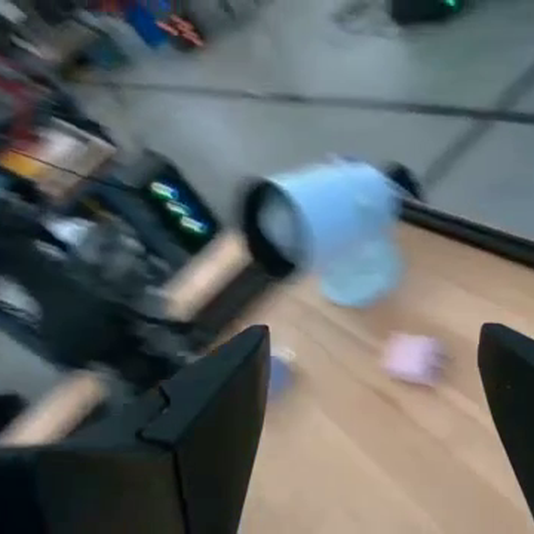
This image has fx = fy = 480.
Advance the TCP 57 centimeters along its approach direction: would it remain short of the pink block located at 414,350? No.
